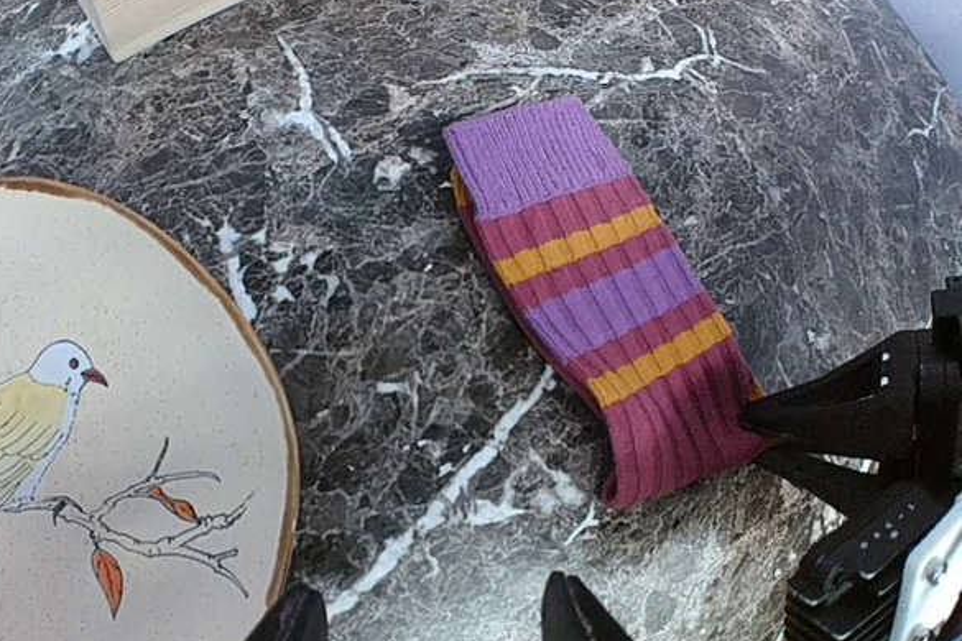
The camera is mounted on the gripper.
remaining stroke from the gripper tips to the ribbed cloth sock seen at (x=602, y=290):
0.125m
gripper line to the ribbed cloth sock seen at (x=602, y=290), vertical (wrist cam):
Up 0.008m
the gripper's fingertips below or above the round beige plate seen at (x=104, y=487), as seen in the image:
Below
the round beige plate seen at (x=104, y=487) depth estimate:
0.152m
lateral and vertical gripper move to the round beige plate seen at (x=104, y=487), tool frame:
Left 0.102m, down 0.029m
